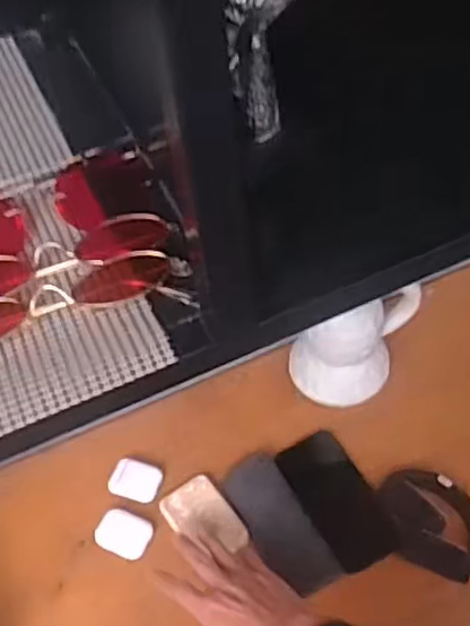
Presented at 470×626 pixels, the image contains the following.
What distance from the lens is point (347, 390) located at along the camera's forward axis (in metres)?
0.82

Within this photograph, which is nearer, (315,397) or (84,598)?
(84,598)

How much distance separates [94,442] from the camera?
0.85 metres

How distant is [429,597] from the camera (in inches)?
29.40

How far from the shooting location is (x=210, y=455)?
2.778ft

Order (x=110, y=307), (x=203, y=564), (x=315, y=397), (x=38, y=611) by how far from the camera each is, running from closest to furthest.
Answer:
(x=110, y=307), (x=203, y=564), (x=38, y=611), (x=315, y=397)

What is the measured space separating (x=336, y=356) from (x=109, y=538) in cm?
31.8

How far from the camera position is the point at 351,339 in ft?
2.51

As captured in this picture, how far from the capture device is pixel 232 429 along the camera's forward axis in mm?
856

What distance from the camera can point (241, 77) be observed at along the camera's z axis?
377 mm

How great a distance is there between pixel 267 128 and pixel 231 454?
0.53m

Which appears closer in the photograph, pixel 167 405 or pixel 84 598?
pixel 84 598

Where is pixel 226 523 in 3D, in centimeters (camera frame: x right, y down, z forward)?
(-0.9, 22.8, 75.0)

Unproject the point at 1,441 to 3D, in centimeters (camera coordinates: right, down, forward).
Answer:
(-10.4, 5.8, 31.5)

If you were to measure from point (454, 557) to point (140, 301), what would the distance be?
20.74 inches

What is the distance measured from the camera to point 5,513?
0.81m

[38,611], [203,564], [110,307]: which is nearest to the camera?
[110,307]

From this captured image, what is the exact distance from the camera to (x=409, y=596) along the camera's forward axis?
29.95 inches

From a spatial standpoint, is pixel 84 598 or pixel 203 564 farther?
pixel 84 598

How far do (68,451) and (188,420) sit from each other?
0.491 feet

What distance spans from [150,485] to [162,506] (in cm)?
2.9

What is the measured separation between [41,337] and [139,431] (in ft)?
1.71

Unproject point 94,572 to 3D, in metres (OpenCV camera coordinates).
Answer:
(-0.154, 0.283, 0.752)
